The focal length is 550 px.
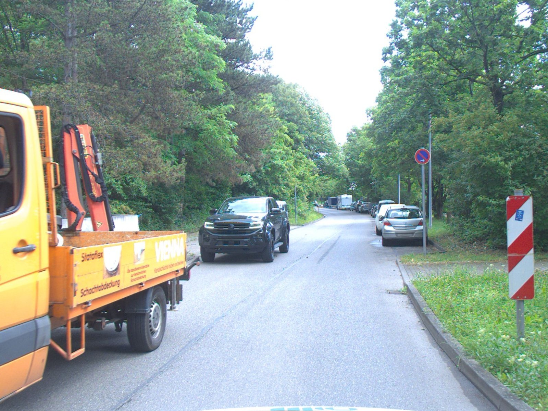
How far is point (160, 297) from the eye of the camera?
6247mm

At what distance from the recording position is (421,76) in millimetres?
20547

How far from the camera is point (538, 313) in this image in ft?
22.3

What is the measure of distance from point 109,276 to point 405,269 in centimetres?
943

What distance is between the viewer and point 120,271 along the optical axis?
4.75 m

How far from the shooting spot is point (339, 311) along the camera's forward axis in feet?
26.4

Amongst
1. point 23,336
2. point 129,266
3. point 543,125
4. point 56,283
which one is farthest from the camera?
point 543,125

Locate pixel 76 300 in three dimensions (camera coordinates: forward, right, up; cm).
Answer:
(432, -153, -70)

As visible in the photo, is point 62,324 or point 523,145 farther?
point 523,145

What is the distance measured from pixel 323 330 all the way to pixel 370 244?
49.6 feet

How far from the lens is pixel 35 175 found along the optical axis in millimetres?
4329

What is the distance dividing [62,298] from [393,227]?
17.4 m

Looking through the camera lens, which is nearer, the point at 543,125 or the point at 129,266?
the point at 129,266

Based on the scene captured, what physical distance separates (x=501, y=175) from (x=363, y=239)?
37.0 feet

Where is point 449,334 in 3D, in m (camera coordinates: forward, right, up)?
(6.17, 1.97, -1.37)

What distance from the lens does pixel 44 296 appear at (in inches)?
150

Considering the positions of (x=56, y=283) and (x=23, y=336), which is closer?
(x=23, y=336)

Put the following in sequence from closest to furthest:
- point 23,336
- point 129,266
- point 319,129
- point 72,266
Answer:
point 23,336 < point 72,266 < point 129,266 < point 319,129

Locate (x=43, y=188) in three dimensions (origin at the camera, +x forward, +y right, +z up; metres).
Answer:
(3.97, -1.64, 0.12)

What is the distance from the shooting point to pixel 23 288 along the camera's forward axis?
11.8ft

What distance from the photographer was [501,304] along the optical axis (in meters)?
7.01

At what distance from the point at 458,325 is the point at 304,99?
74108 mm

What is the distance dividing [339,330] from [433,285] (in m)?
3.24
